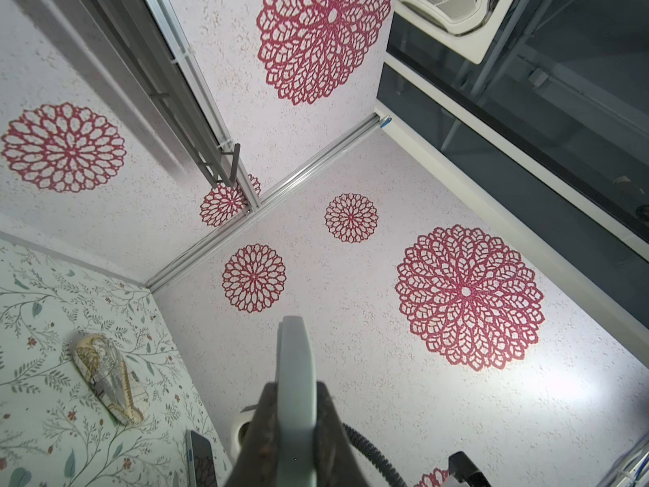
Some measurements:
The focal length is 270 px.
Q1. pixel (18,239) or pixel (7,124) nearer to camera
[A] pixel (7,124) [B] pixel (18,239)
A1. [A]

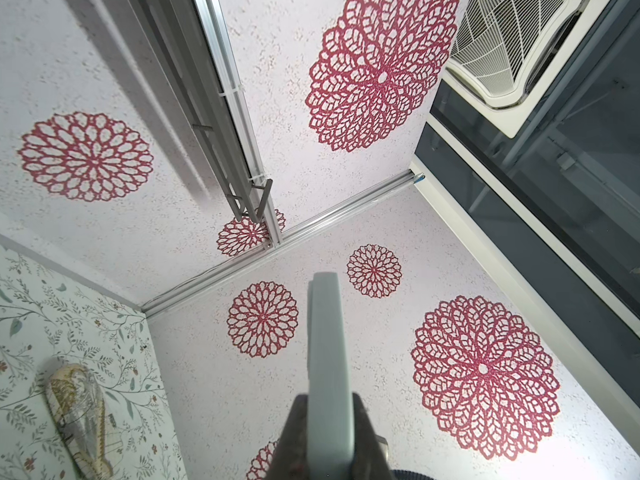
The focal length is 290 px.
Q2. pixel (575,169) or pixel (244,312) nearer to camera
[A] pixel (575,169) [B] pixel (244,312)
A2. [B]

